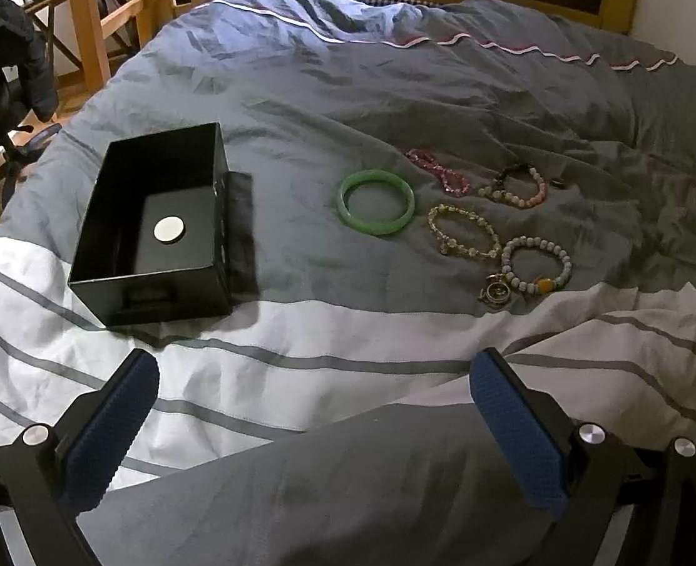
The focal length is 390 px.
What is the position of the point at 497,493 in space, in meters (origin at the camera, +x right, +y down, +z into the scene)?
(0.073, 0.102, 0.156)

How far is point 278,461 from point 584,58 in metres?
0.740

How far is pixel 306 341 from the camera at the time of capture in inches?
10.79

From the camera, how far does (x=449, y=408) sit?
0.204m

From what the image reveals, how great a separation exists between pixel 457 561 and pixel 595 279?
255mm

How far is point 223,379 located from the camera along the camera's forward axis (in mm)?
252

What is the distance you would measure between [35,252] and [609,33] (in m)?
0.998

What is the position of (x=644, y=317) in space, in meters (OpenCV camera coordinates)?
(0.246, 0.034, 0.249)

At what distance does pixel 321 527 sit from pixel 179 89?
490 mm

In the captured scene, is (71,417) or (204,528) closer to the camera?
(71,417)

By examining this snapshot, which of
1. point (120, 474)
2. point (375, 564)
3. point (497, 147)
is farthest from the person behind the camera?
point (497, 147)

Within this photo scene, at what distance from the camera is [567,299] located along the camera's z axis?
0.270 metres

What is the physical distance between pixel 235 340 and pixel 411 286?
0.141 meters

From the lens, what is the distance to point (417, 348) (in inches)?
10.59

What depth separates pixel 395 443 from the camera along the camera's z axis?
18.0cm

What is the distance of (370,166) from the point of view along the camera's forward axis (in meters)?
0.381

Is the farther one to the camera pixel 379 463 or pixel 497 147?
pixel 497 147

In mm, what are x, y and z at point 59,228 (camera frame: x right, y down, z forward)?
(-276, -46, 292)

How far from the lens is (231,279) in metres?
0.307

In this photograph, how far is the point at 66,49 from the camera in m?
1.505

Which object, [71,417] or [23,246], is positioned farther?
[23,246]

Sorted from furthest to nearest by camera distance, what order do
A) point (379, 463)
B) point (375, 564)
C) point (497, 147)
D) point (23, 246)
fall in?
point (497, 147) → point (23, 246) → point (379, 463) → point (375, 564)

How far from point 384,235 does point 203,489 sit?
253mm
